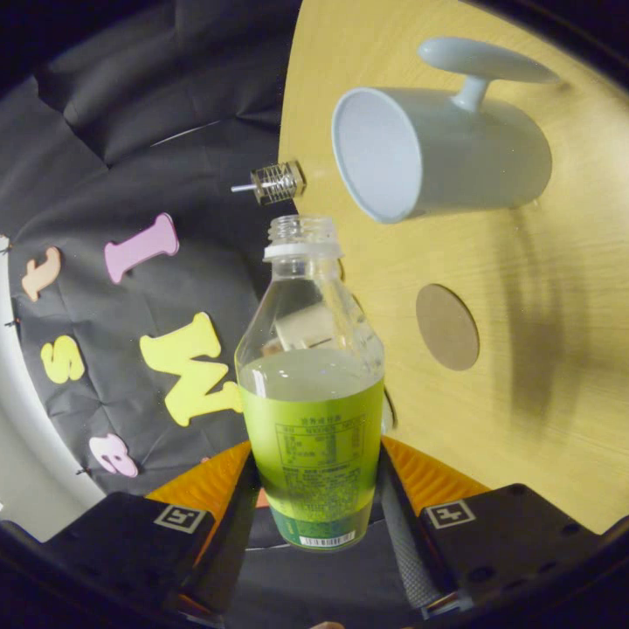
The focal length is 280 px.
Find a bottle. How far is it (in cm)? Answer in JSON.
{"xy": [309, 355], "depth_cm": 10.0}
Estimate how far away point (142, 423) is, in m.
0.84
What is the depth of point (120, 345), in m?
0.80
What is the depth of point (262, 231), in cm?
77.3
